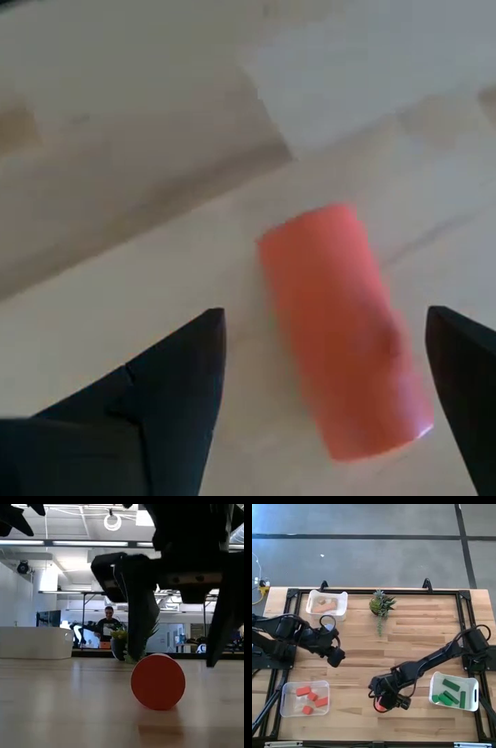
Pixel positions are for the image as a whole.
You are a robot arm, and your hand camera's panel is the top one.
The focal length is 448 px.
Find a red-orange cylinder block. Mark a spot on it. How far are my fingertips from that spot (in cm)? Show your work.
Where the fingertips would meet: pixel (331, 324), depth: about 10.9 cm
Red-orange cylinder block: pixel (342, 331), depth: about 12.6 cm
Ahead = object depth - fingertip depth = 12.6 - 10.9 = 1.7 cm
Right of the fingertips: about 0.5 cm
Down from the fingertips: about 0.5 cm
Distance = sqrt(ahead^2 + right^2 + down^2) = sqrt(1.7^2 + 0.5^2 + 0.5^2) = 1.8 cm
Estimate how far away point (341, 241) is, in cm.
13.2
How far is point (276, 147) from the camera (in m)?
0.155
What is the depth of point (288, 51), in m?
0.165
